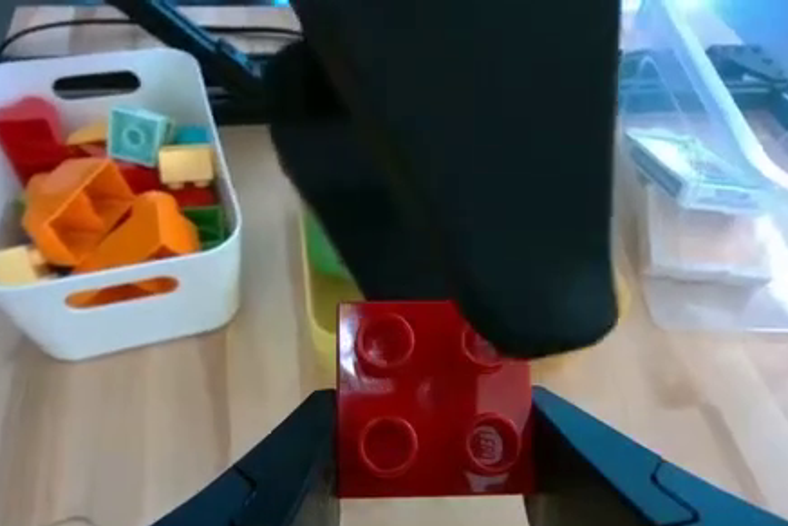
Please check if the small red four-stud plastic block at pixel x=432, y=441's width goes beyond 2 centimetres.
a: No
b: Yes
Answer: b
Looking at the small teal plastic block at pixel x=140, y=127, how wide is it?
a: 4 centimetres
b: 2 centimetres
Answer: a
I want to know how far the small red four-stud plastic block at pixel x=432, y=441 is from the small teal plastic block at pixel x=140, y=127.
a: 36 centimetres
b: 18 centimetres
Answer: a
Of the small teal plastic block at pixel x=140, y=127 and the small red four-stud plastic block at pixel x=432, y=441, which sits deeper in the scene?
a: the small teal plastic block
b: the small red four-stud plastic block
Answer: a
